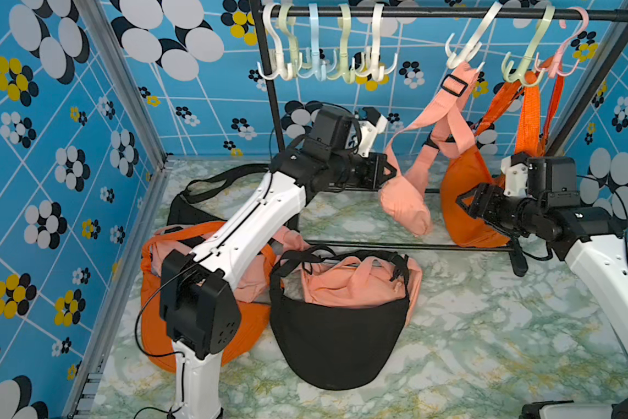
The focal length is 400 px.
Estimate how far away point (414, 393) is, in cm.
81.5
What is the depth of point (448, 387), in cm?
82.4
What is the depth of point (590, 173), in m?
1.071
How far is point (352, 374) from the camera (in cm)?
81.8
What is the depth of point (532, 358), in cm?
85.9
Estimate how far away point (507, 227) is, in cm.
70.2
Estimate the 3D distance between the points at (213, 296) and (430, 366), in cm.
57.0
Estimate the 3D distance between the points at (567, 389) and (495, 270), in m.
0.279
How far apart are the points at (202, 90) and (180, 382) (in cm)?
75.7
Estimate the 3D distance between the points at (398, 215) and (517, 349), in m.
0.390
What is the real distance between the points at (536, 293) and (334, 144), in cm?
64.4
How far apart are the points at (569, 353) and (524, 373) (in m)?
0.113
